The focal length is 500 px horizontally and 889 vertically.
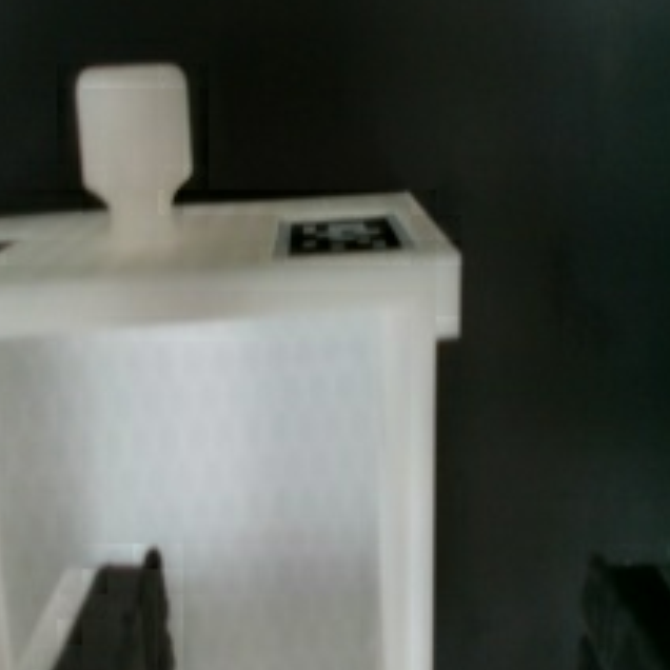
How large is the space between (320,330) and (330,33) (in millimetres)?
40

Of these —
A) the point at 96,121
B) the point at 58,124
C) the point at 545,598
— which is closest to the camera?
the point at 96,121

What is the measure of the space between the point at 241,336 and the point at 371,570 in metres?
0.050

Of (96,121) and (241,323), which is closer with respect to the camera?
(96,121)

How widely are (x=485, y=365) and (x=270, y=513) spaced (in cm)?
6.0

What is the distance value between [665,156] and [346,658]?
0.110 metres

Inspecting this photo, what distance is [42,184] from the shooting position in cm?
11.6

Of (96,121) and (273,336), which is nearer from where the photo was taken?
(96,121)

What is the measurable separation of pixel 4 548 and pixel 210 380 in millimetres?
57

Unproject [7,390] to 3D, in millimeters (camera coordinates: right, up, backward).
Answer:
(-79, -8, -122)

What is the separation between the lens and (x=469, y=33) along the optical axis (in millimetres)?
117

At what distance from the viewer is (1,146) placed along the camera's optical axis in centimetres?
11.4

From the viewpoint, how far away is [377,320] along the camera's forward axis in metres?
0.125

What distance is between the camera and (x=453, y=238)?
0.124 meters

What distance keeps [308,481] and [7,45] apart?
89mm

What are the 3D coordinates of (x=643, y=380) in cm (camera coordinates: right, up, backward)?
(8.2, -0.7, -13.2)

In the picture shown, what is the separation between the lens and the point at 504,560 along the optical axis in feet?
0.453

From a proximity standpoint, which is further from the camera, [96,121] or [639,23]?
[639,23]

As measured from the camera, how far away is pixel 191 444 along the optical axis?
12.7 cm

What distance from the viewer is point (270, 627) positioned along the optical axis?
13.5 cm

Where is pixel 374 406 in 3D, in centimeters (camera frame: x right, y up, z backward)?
(1.0, -1.0, -12.8)

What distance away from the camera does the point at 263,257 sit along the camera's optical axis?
0.276ft

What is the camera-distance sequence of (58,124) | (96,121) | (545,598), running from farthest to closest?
1. (545,598)
2. (58,124)
3. (96,121)
